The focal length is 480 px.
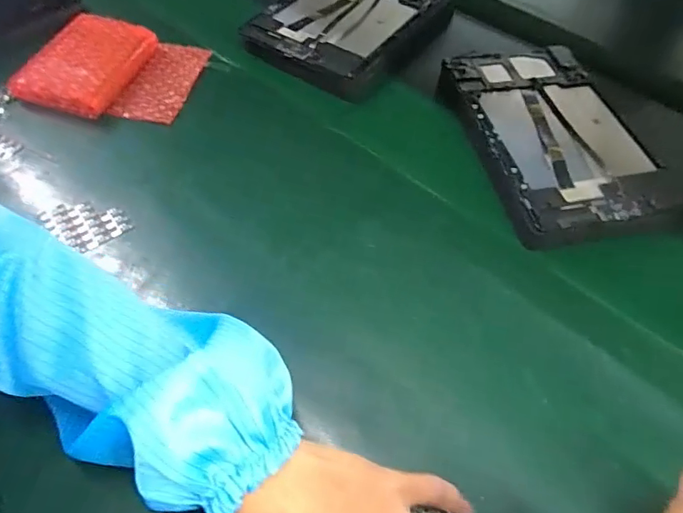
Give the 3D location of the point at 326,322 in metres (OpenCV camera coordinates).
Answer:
(-0.012, 0.052, 0.380)

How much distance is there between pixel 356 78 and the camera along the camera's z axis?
495mm

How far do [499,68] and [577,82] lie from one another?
0.082 metres

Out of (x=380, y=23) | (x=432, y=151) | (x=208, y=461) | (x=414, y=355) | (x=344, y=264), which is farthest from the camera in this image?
(x=380, y=23)

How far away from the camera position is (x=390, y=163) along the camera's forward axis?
1.498ft

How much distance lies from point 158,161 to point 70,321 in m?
0.328

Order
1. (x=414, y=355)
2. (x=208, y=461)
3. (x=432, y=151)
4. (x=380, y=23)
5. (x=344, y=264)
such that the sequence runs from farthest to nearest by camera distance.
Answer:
1. (x=380, y=23)
2. (x=432, y=151)
3. (x=344, y=264)
4. (x=414, y=355)
5. (x=208, y=461)

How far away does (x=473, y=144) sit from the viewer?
45.8 centimetres

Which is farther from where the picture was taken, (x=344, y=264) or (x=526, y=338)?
(x=344, y=264)

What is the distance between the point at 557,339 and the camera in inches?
14.17

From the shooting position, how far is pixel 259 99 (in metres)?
0.500

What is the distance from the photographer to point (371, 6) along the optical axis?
554 millimetres

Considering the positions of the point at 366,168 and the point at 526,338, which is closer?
the point at 526,338

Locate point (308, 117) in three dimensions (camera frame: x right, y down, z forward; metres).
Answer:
(-0.034, -0.142, 0.489)

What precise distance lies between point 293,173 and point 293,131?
5.0cm

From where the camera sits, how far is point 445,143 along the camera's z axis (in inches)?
18.26

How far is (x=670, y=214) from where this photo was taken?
15.89 inches

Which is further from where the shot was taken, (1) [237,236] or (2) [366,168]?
(1) [237,236]

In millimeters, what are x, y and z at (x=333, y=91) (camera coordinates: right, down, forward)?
(-8, -176, 511)

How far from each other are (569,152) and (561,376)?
0.210 metres

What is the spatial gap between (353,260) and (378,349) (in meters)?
0.085

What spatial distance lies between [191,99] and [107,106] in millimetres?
79

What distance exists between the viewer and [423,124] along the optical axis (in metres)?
0.482
